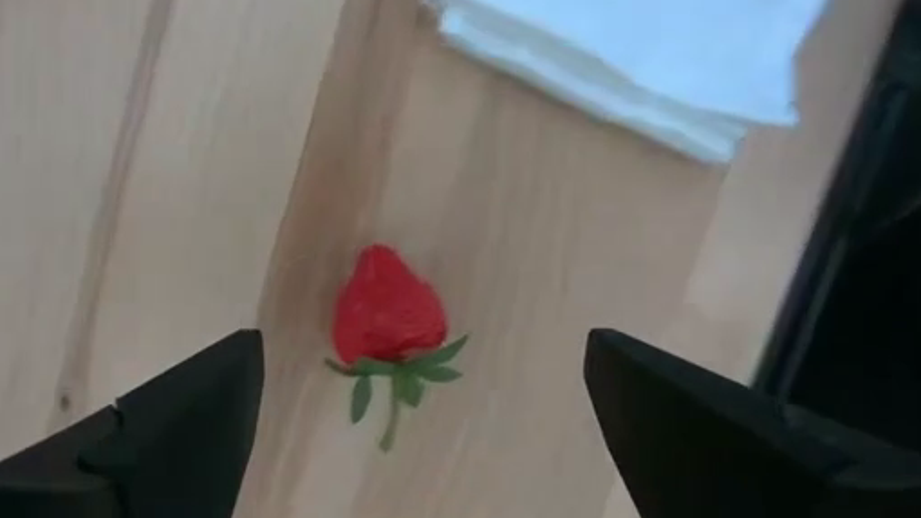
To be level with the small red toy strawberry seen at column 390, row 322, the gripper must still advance 4 cm.
